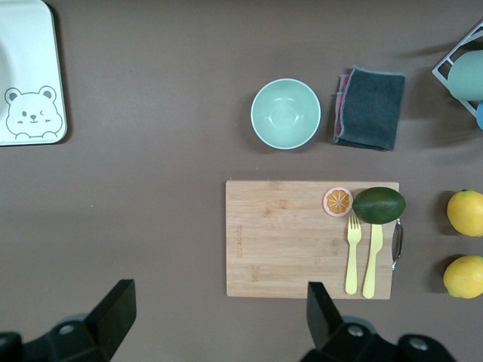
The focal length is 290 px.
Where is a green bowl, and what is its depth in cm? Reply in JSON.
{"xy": [285, 107], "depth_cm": 53.7}
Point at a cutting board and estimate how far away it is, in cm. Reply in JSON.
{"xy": [285, 244], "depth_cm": 57.4}
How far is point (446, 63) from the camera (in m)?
0.524
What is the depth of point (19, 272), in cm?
62.6
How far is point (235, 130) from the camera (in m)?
0.563
